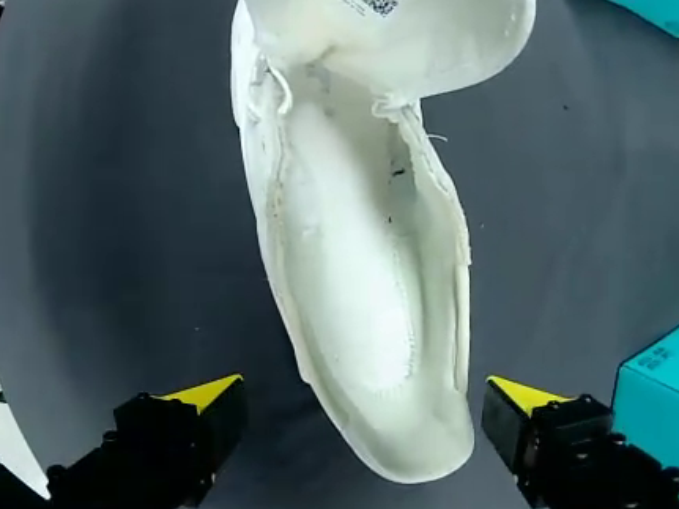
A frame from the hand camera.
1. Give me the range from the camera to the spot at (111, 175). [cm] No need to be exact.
19 cm
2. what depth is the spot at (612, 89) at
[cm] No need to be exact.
21 cm
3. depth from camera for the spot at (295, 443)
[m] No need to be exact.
0.21 m
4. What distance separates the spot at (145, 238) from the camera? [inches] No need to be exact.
8 in
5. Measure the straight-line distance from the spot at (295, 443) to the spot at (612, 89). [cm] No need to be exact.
43 cm
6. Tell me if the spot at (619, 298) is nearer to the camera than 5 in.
No
